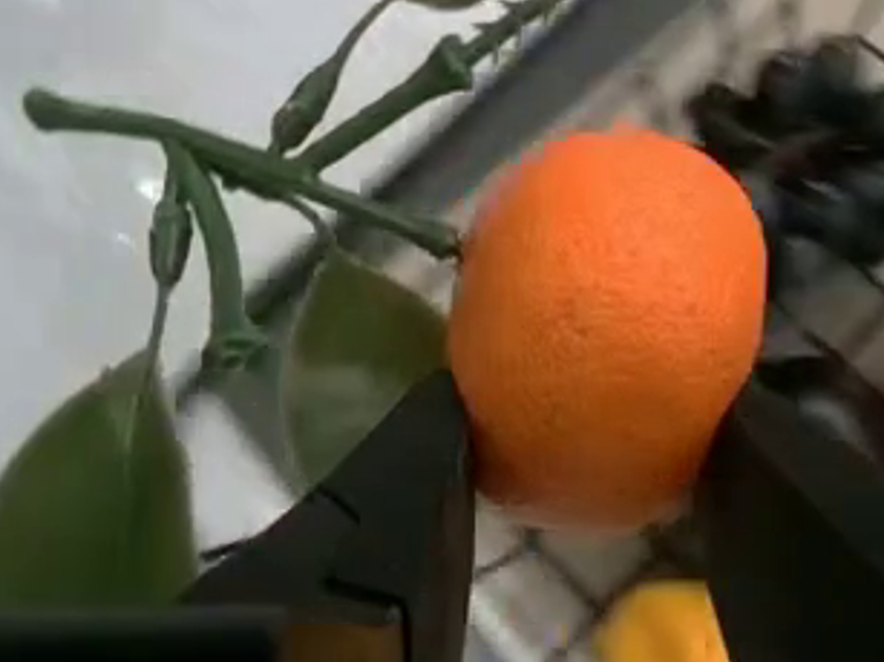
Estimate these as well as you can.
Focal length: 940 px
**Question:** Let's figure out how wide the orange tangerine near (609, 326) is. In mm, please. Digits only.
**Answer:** 32

